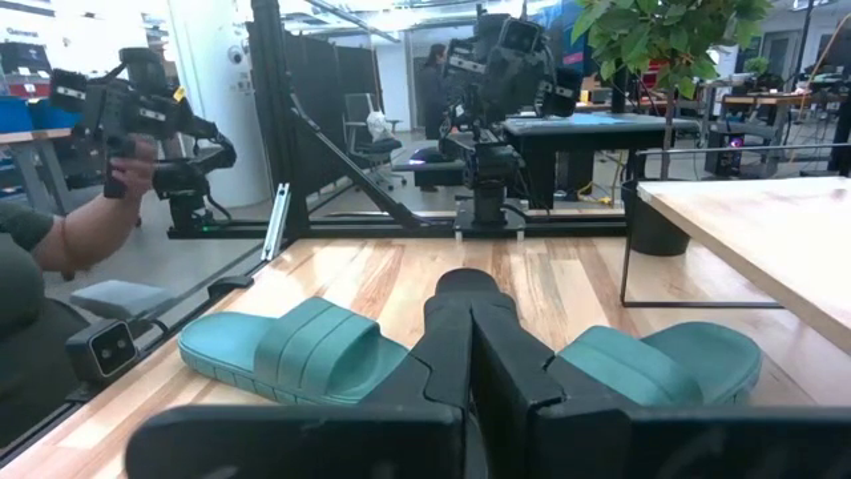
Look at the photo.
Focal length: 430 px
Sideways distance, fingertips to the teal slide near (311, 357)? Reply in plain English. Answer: About 107 mm to the left, I think.
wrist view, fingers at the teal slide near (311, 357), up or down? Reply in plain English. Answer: It has to go down to point at the teal slide near (311, 357).
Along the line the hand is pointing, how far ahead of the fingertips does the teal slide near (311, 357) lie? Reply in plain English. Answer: I'd say 209 mm.
